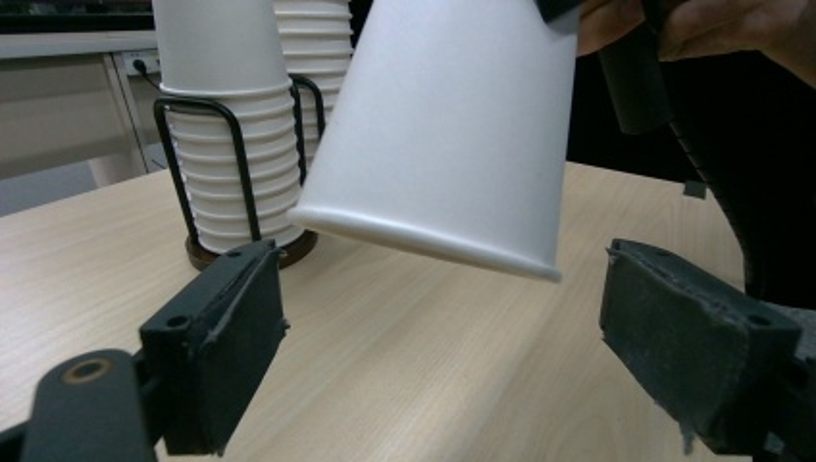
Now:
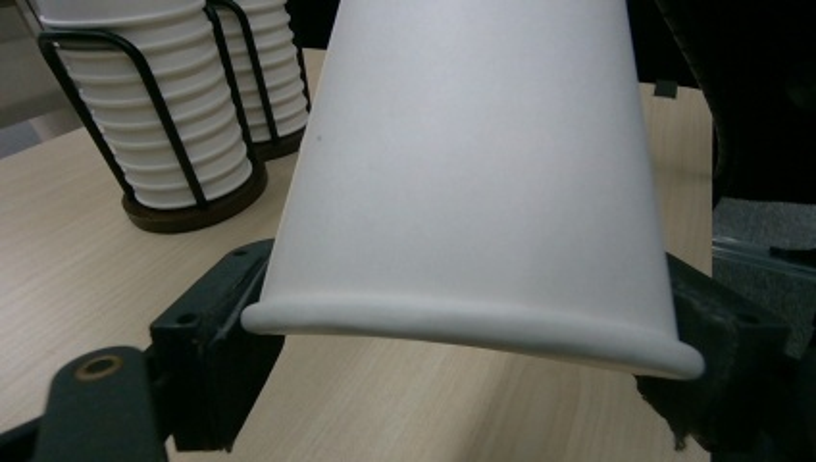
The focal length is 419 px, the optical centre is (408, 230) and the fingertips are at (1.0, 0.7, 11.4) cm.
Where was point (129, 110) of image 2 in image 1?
[215, 165]
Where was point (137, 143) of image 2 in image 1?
[214, 194]
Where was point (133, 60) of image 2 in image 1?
[230, 125]
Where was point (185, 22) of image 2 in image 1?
[274, 97]
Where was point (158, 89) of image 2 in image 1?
[244, 150]
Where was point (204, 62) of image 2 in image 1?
[284, 131]
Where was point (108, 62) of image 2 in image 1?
[208, 125]
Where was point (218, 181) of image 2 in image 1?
[277, 234]
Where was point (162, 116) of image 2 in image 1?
[242, 173]
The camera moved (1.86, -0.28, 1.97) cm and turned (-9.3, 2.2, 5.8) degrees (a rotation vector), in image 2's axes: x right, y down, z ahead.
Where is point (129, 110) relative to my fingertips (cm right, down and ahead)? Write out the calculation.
In image 1: (215, 165)
Lens distortion: small
Corrected for the turn = (215, 165) rotated by (9.3, -2.2, -5.8) degrees = (178, 113)
Disparity in x = 178 - 129 = 49 px
Pixels from centre = 178 - 408 = -230 px
Depth = (focal length * move right - pixels from centre * move ahead) / disparity = (419 * 1.86 - (-230) * 1.97) / 49 = (779.34 - (-453.1)) / 49 = 1232.44 / 49 = 25.2 cm
Right of the camera ≈ -17.0 cm
Down from the camera ≈ -7.3 cm
From the fingertips = (right, down, depth) - fingertips = (-17.0, -7.3, 25.2) - (1.0, 0.7, 11.4) = (-18.0, -8.0, 13.8) cm
Between the fingers? no
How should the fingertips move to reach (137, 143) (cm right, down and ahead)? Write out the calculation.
In image 1: (214, 194)
Lens distortion: small
Corrected for the turn = (214, 194) rotated by (9.3, -2.2, -5.8) degrees = (183, 144)
Disparity in x = 183 - 137 = 46 px
Pixels from centre = 183 - 408 = -225 px
Depth = (focal length * move right - pixels from centre * move ahead) / disparity = (419 * 1.86 - (-225) * 1.97) / 46 = (779.34 - (-443.25)) / 46 = 1222.59 / 46 = 26.6 cm
Right of the camera ≈ -17.4 cm
Down from the camera ≈ -5.6 cm
From the fingertips = (right, down, depth) - fingertips = (-17.4, -5.6, 26.6) - (1.0, 0.7, 11.4) = (-18.4, -6.3, 15.2) cm
Between the fingers? no
